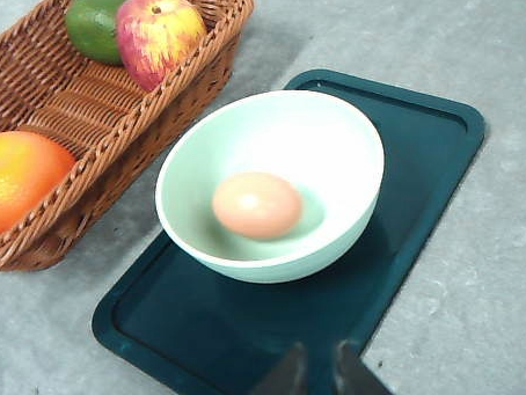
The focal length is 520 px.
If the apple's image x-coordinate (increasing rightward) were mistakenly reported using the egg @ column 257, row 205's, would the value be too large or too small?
too large
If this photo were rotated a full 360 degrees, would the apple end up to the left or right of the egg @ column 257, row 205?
left
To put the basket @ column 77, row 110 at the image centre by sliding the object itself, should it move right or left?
right
